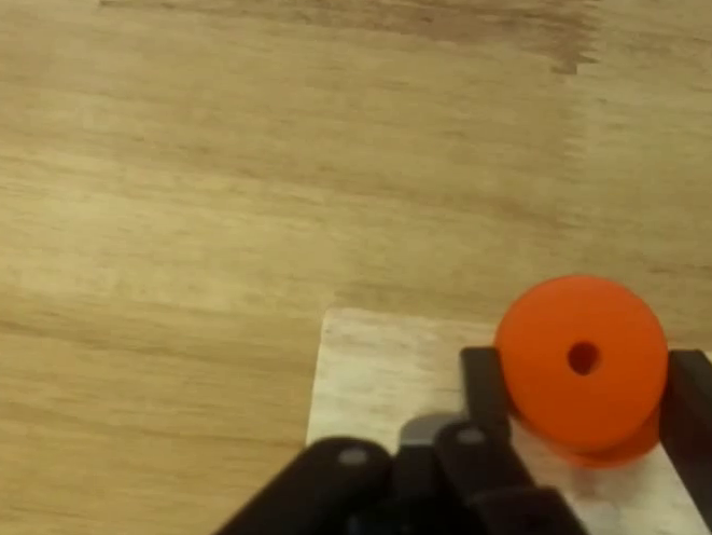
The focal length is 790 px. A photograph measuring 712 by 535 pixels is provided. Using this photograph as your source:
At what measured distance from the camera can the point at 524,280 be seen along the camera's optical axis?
0.205m

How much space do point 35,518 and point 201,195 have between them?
0.088 m

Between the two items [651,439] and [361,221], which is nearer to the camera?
[651,439]

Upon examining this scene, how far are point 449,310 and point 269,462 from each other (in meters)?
0.059

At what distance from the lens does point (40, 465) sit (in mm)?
198

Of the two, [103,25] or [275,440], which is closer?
[275,440]

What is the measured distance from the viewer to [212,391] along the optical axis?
0.201m

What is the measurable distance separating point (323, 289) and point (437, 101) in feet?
0.198

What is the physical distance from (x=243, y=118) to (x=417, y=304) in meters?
0.068

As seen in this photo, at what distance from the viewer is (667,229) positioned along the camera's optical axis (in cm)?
20.7

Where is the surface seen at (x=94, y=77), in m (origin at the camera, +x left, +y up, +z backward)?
(0.068, 0.050, -0.220)

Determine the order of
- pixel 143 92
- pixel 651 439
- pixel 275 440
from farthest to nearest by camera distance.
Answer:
pixel 143 92 > pixel 275 440 > pixel 651 439

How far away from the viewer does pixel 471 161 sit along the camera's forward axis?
0.697 ft

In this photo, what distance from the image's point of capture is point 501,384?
143 mm

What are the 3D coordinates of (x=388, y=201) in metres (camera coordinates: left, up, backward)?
(-0.009, 0.017, -0.211)

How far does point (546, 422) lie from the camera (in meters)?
0.155

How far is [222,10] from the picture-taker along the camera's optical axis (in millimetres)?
224

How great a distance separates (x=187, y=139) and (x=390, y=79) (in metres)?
0.056

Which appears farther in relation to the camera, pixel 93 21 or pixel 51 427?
pixel 93 21

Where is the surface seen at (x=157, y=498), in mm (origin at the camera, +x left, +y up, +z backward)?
(48, -56, -195)

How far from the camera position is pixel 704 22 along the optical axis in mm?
220

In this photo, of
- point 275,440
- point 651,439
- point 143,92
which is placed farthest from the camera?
point 143,92

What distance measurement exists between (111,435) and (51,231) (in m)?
0.054
